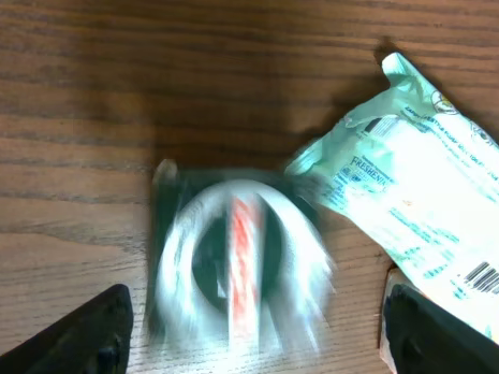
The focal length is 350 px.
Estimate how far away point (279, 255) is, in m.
0.14
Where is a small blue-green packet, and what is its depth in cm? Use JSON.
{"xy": [469, 223], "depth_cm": 14.5}
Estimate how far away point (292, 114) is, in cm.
15.9
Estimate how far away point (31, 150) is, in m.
0.14
